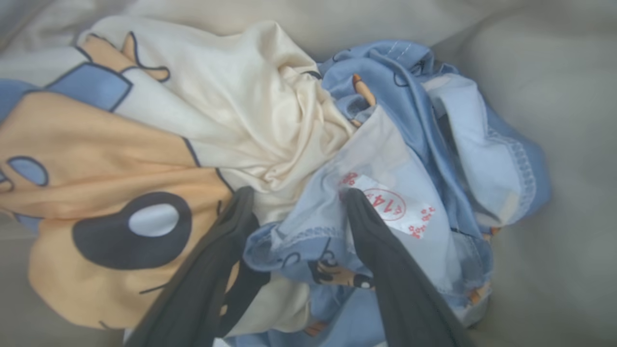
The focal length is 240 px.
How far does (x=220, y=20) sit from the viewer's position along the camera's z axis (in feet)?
0.39

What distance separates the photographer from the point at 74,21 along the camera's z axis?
10.8 cm

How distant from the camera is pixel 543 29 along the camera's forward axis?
0.13 m

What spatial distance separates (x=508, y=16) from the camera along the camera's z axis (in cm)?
12.8
